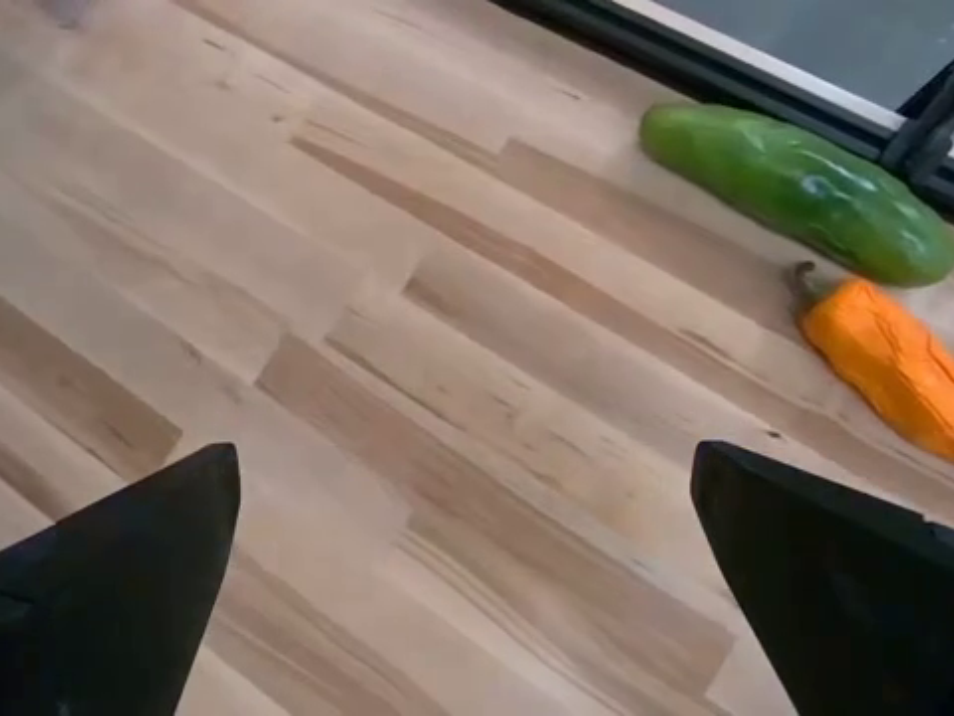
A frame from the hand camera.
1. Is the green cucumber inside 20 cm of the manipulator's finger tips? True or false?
false
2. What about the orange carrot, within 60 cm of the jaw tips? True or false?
true
